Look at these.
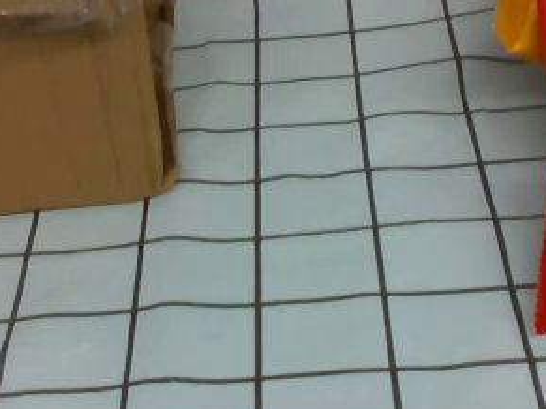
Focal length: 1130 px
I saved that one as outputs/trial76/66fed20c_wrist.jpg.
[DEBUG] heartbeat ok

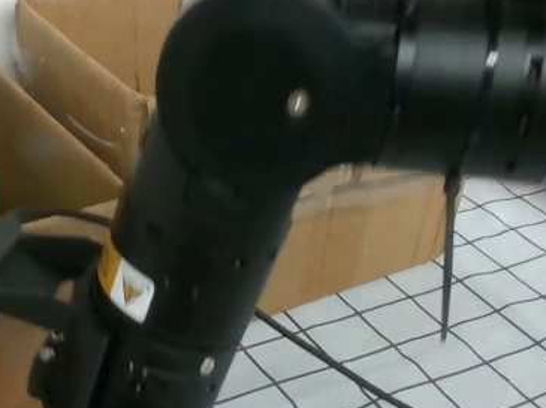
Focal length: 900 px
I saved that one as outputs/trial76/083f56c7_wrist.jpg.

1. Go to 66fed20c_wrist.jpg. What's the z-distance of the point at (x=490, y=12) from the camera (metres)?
0.593
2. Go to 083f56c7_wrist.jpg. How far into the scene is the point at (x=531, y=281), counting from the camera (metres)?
0.707
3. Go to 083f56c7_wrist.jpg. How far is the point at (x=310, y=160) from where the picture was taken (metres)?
0.255
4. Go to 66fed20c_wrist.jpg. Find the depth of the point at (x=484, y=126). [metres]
0.523
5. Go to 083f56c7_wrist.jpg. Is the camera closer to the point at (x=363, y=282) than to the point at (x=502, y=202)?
yes
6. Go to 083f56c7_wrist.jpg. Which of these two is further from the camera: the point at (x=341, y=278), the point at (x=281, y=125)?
point at (x=341, y=278)
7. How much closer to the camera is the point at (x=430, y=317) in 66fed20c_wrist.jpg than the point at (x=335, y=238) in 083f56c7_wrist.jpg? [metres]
0.187
